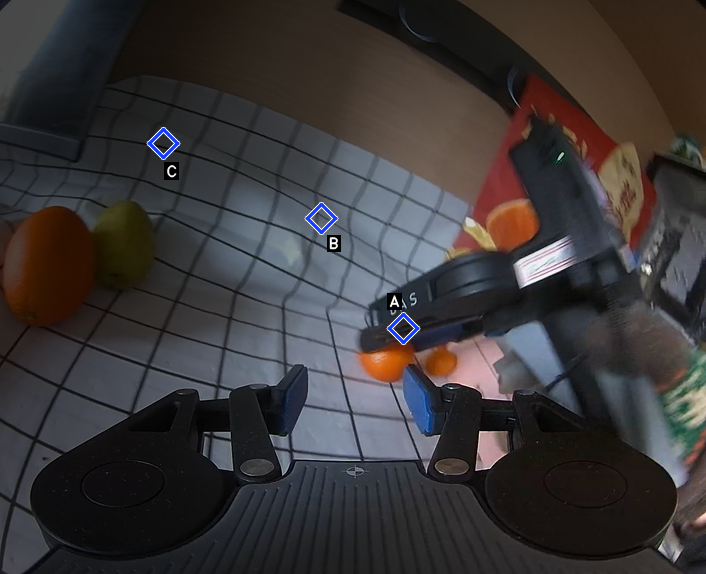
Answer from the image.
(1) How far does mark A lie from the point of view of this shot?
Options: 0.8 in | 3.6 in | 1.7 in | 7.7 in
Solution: 7.7 in
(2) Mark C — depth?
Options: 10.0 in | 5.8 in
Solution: 10.0 in
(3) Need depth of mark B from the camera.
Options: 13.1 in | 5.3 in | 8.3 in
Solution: 13.1 in
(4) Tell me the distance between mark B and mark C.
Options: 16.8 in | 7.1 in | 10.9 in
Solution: 7.1 in
